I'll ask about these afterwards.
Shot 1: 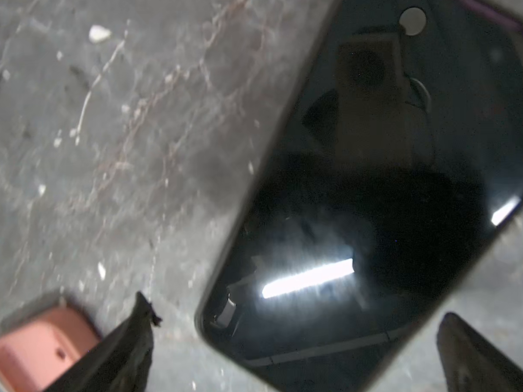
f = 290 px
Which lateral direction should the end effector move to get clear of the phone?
left

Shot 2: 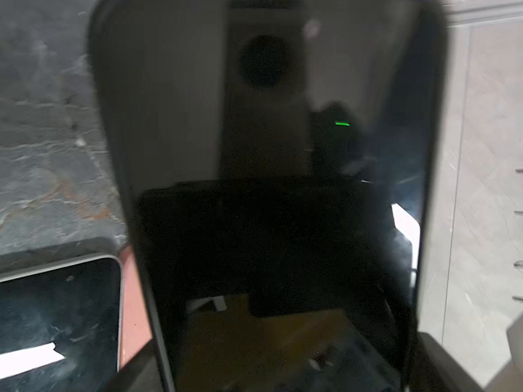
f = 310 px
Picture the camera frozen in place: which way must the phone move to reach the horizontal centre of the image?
right

